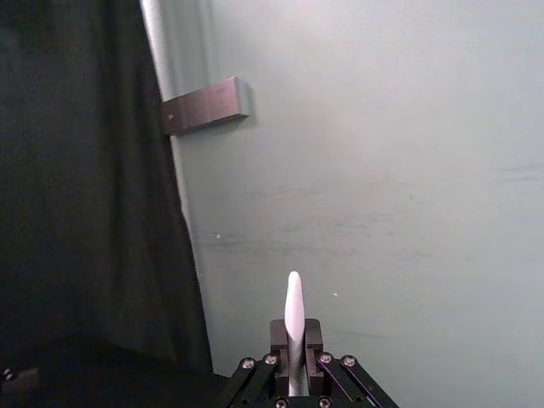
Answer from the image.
estimated depth of the surface at x=91, y=189 = 840 millimeters
estimated depth of the pole at x=157, y=38 = 910 millimeters
estimated depth of the surface at x=503, y=40 = 547 millimeters
estimated depth of the surface at x=36, y=240 = 768 millimeters
estimated depth of the surface at x=359, y=303 = 742 millimeters
